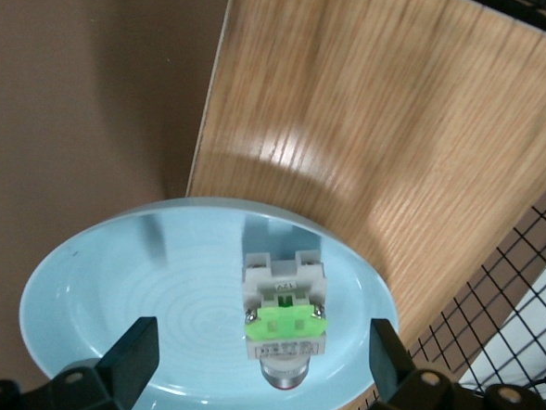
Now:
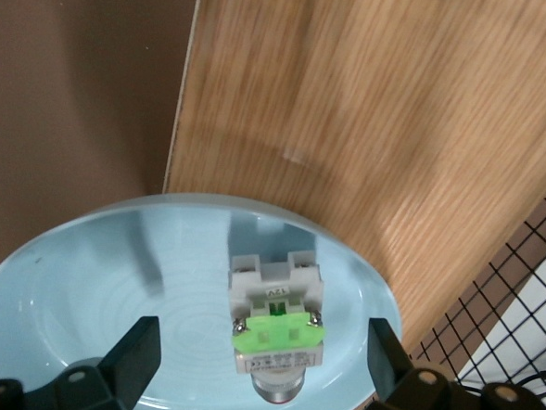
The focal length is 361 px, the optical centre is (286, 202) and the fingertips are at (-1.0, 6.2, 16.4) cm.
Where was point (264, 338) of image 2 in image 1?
[273, 328]
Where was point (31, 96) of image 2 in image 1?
[62, 103]
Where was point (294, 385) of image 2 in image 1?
[299, 372]
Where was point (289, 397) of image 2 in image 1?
[295, 383]
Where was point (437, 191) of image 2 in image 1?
[431, 198]
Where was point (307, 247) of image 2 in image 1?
[313, 247]
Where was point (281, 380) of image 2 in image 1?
[287, 367]
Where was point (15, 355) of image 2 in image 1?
[50, 339]
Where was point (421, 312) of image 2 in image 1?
[418, 310]
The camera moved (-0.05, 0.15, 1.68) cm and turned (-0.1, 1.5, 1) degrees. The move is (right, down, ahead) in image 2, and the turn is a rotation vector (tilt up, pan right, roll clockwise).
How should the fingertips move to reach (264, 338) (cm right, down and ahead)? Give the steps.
In image 1: (273, 328)
Lens distortion: small, but the point shifts too little to triangulate reliably
Estimated depth: about 14.0 cm
Right of the camera = (x - centre x) * depth / focal length = (264 - 286) * 14.0 / 361 = -0.9 cm
Down from the camera = (y - centre y) * depth / focal length = (338 - 202) * 14.0 / 361 = 5.3 cm
From the fingertips = (right, down, depth) - fingertips = (-0.9, 5.3, 14.0) - (-1.0, 6.2, 16.4) = (0.1, -0.9, -2.4) cm
If I closed now, would that point be between the fingertips? maybe
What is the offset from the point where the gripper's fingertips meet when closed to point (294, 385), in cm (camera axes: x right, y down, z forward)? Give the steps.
In image 1: (299, 372)
Lens distortion: small
With the camera's turn undone = (299, 372) rotated by (0.1, -1.5, -1) degrees = (292, 371)
Parallax in y = 371 - 385 = -14 px
Pixels from centre = 371 - 202 = 169 px
Depth = (focal length * move down - pixels from centre * move ahead) / parallax = (361 * 0.15 - 169 * 1.68) / (-14) = (54.15 - 283.92) / (-14) = -229.77 / (-14) = 16.4 cm
Right of the camera = (x - centre x) * depth / focal length = (294 - 286) * 16.4 / 361 = 0.4 cm
Down from the camera = (y - centre y) * depth / focal length = (385 - 202) * 16.4 / 361 = 8.3 cm
From the fingertips = (right, down, depth) - fingertips = (0.4, 8.3, 16.4) - (-1.0, 6.2, 16.4) = (1.4, 2.1, 0.0) cm
If I closed now, would that point be between the fingertips? no
